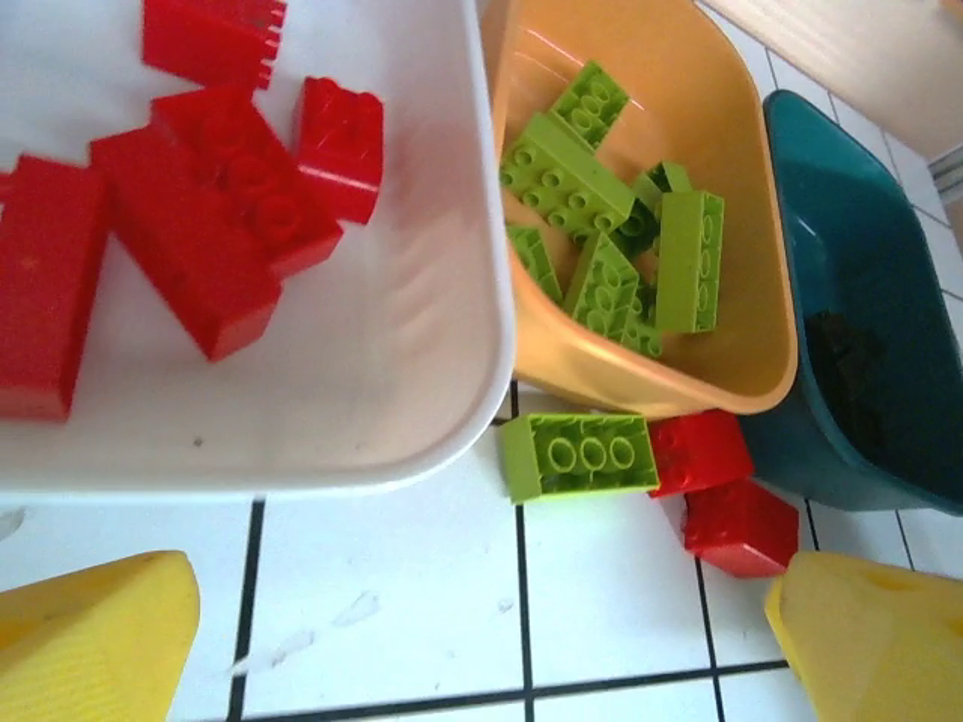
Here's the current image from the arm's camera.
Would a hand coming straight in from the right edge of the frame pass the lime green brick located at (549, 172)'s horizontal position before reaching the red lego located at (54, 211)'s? Yes
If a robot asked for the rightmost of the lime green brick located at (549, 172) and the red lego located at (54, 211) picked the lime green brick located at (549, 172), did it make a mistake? No
